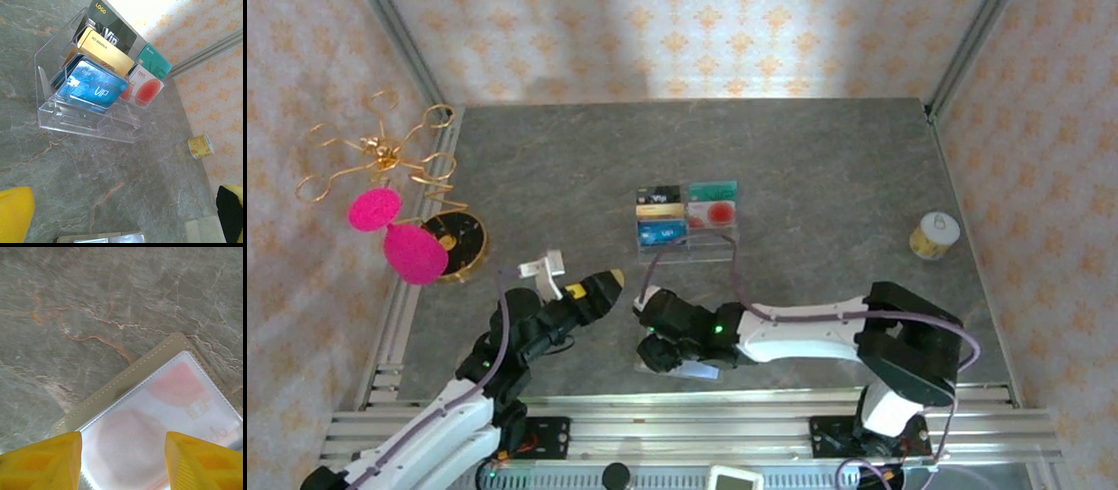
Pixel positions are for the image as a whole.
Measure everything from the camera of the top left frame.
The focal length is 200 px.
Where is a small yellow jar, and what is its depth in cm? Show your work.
Pixel: (200, 145)
Edge pixels: (197, 136), (204, 157)
Span in pixels = sqrt((204 - 197)**2 + (157 - 136)**2) = 22 px
Real span ~ 7.2 cm
Depth = focal length * real span / span in pixels = 200 * 7.2 / 22 = 65.5 cm
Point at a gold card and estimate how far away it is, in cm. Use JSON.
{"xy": [107, 53], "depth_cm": 23.8}
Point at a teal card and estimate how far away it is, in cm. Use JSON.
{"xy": [157, 57], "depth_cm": 31.2}
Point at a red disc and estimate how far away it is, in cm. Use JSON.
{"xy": [146, 91], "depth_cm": 33.4}
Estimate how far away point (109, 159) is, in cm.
30.5
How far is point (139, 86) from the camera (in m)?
0.314
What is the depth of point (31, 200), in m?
0.095
